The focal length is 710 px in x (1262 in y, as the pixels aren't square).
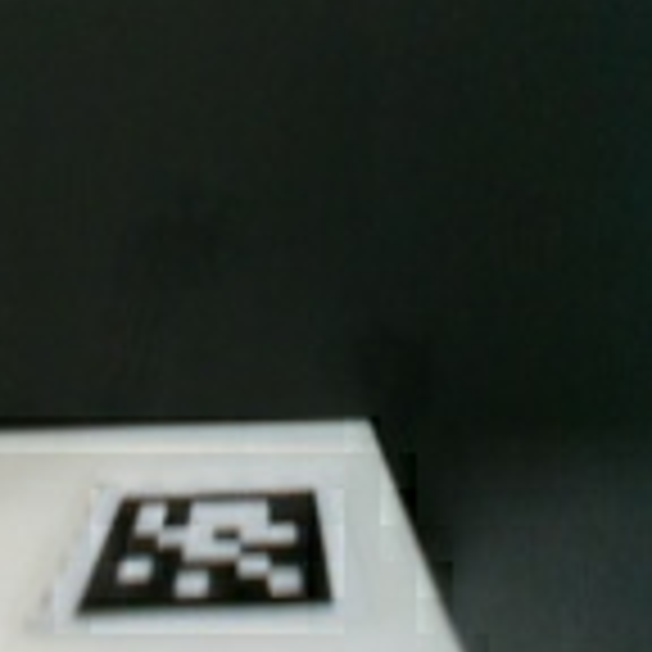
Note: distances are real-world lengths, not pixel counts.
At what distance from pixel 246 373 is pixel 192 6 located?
0.026 m

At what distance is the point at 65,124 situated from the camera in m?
0.084

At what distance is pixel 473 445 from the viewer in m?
0.092

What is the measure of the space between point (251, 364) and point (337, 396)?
0.011 m

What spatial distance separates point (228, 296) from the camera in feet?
0.289

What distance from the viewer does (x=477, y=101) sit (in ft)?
0.288

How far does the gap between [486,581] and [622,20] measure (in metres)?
0.042

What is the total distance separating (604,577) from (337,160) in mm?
46

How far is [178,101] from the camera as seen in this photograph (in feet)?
0.279

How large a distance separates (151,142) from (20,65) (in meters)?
0.016

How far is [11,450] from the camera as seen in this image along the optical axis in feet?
0.273

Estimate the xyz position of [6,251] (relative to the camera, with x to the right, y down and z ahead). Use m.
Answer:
(-0.039, -0.005, 0.085)

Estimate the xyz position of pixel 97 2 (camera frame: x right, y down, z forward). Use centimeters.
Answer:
(-2.7, -2.2, 8.3)

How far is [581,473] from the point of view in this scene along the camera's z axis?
0.307ft

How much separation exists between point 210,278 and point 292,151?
0.013 meters

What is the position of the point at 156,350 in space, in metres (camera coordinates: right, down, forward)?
(-0.021, 0.002, 0.088)

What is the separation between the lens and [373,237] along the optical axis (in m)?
0.088

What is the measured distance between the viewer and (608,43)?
0.289ft
